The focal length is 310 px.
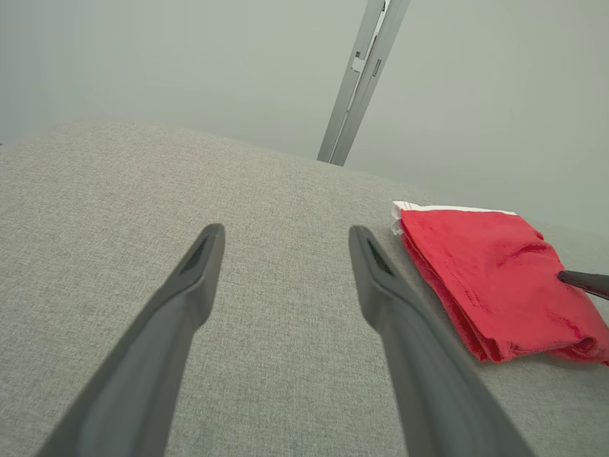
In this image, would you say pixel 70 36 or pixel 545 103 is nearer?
pixel 70 36

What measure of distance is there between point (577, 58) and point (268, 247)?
0.820 meters

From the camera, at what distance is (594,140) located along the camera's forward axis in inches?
30.06

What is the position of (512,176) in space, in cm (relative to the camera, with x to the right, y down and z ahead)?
(53.4, -13.5, 82.0)

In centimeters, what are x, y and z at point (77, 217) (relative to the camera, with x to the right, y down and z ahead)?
(-18.8, -0.9, 23.8)

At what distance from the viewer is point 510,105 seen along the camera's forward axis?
0.718m

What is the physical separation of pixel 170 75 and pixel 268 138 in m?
0.268

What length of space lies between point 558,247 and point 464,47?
45.4 centimetres

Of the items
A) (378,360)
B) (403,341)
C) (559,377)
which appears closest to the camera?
(403,341)

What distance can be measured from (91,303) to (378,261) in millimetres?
188

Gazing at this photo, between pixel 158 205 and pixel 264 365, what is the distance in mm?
173

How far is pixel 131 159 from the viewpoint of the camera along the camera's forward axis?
32.5cm

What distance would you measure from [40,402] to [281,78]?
69.5 centimetres

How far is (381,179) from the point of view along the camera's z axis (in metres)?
0.482

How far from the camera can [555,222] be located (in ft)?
2.966

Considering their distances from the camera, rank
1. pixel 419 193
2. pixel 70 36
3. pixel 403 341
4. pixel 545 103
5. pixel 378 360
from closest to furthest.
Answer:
pixel 403 341, pixel 378 360, pixel 419 193, pixel 70 36, pixel 545 103

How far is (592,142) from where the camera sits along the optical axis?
767 mm

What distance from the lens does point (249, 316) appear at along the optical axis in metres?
0.212

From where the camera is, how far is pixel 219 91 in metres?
0.696

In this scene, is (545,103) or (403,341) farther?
(545,103)

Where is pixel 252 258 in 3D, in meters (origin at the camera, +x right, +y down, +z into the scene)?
(-0.042, 0.024, 0.254)

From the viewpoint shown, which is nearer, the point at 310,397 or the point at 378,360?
the point at 310,397

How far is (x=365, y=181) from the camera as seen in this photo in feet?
1.465
